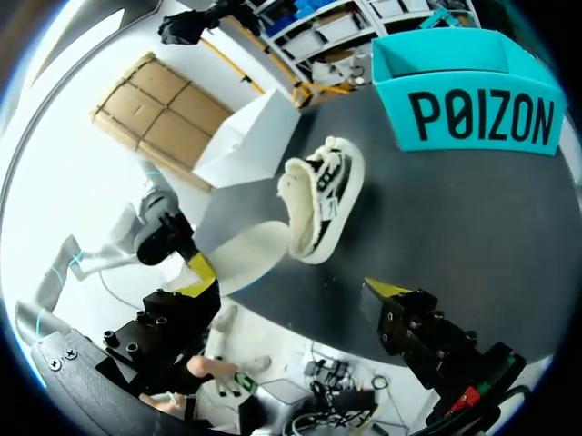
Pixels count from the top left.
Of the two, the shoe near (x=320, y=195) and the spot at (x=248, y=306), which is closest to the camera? Looking at the shoe near (x=320, y=195) and the spot at (x=248, y=306), what sits nearer the lens is the shoe near (x=320, y=195).
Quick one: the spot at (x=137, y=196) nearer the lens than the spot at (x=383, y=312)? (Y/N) N
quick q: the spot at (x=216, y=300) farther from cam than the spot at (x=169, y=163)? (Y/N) N
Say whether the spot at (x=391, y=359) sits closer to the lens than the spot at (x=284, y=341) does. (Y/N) Y
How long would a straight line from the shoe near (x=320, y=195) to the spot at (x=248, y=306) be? The distance from the shoe near (x=320, y=195) to the spot at (x=248, y=306) is 29.0 cm.
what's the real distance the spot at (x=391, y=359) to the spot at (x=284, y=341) Going straight from the spot at (x=391, y=359) to the spot at (x=284, y=341) covers 109.1 cm.
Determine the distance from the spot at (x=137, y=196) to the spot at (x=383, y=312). Between the spot at (x=137, y=196) and the spot at (x=383, y=312), the distance is 40.8 cm.
